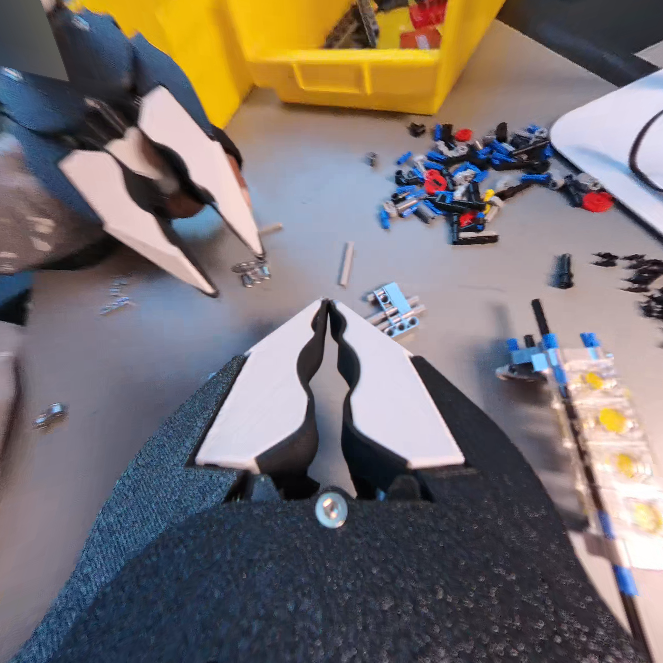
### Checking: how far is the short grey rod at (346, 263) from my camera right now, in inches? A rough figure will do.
8 inches

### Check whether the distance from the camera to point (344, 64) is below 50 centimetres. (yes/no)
yes

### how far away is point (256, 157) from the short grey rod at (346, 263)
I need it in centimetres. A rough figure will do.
19 centimetres

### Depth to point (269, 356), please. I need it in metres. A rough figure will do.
0.10 metres

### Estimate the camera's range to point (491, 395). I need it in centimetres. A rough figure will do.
16 centimetres

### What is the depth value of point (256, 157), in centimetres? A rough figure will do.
30 centimetres

